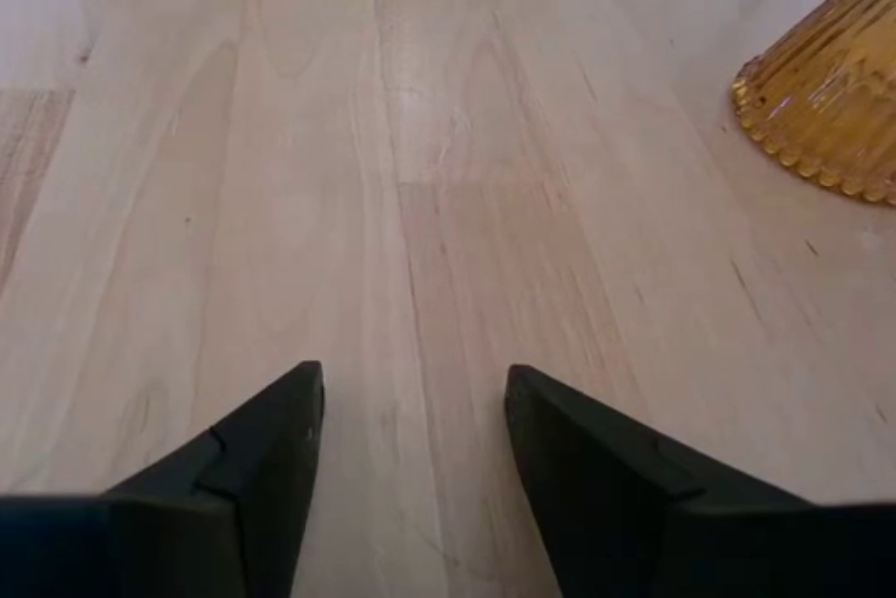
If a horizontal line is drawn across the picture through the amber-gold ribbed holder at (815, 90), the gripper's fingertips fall below it.
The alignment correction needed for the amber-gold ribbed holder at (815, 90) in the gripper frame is 114 mm to the right and 57 mm up.
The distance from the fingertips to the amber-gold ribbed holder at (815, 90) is 144 mm.
